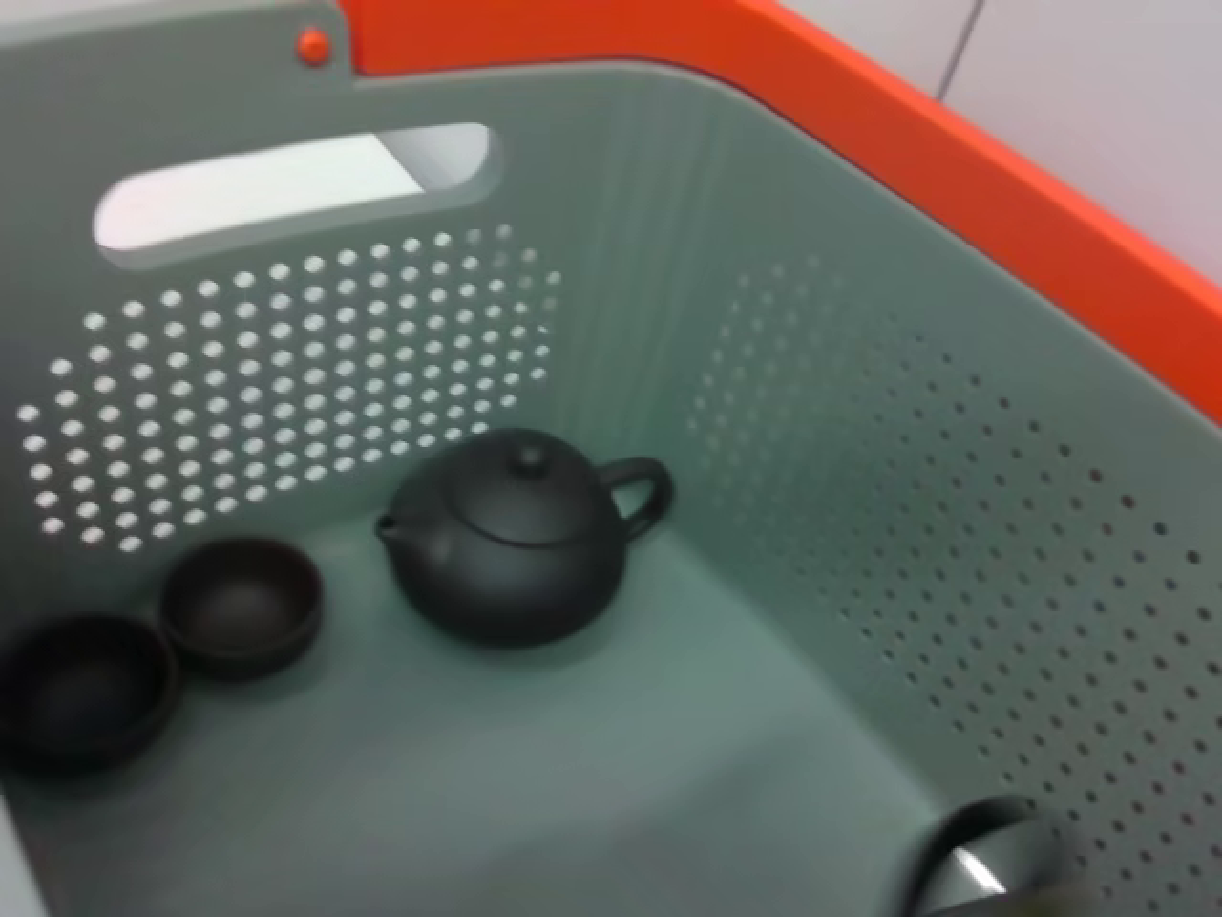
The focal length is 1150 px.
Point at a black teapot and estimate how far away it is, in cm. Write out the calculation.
Pixel: (506, 535)
Edges: (423, 465), (615, 586)
Apparent span = √((615 - 423)² + (586 - 465)²) = 227 px
Real span ≈ 7.6 cm
Depth = focal length × real span / apparent span = 1150 × 7.6 / 227 = 38.5 cm
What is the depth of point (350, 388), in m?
0.367
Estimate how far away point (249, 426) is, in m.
0.353
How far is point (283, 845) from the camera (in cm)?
32.7
